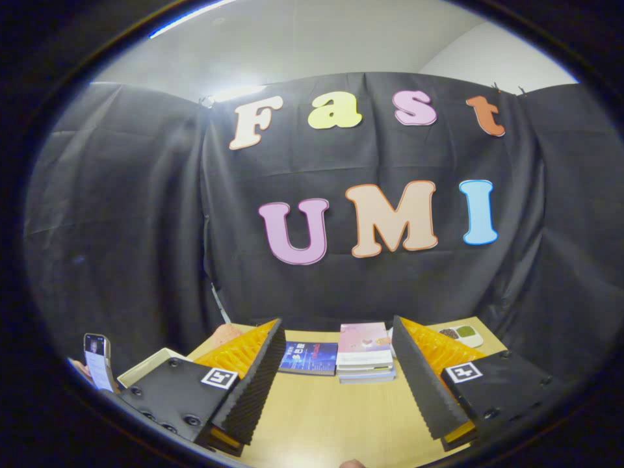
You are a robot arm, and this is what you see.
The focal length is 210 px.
Can you tell if the flat dark-covered book at [309, 357] is more than 23 centimeters away from the camera? yes
the small white dish at [463, 334] vs point [266, 199], which is further away point [266, 199]
What distance is point [168, 197] from the camera at? Measure in centimeters. Leave out the unit. 76.5
How far off is point [450, 212] from whoever took this picture? Measure in centimeters. Leave out the unit. 71.2
In this picture, how far from the camera is point [409, 163]? Measure in centimeters. Leave out the unit. 73.0
Estimate the camera's range to point [309, 314]. Measure in centimeters. Leave out the unit. 90.0
Quick one: depth of point [430, 301]? Measure in centimeters. Leave out the unit. 75.0
